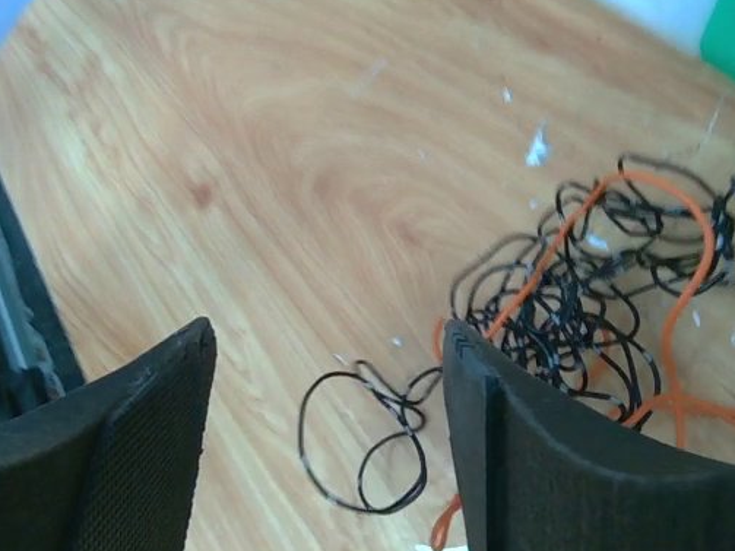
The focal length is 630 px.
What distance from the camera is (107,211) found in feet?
1.202

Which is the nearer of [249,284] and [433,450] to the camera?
[433,450]

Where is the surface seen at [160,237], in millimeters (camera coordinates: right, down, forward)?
(-111, -20, 331)

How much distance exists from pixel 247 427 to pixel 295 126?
0.461 ft

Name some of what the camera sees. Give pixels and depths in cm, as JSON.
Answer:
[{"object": "wooden table", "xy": [253, 129], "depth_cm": 31.5}]

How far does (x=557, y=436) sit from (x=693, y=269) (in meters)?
0.131

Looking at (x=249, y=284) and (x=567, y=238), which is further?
(x=249, y=284)

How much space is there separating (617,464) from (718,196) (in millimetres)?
151

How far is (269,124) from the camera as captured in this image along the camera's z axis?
0.310m

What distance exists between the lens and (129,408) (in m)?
0.092

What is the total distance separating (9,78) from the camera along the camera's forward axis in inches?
19.62

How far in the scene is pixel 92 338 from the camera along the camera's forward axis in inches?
13.33

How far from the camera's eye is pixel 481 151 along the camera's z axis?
239 millimetres

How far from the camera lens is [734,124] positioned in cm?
19.3

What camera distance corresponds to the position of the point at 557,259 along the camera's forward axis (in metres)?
0.211

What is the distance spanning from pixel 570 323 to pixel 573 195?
4.5 centimetres

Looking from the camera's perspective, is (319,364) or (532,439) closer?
(532,439)

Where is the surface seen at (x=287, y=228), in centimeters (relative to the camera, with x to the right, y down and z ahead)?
(-3.6, -2.1, 28.3)
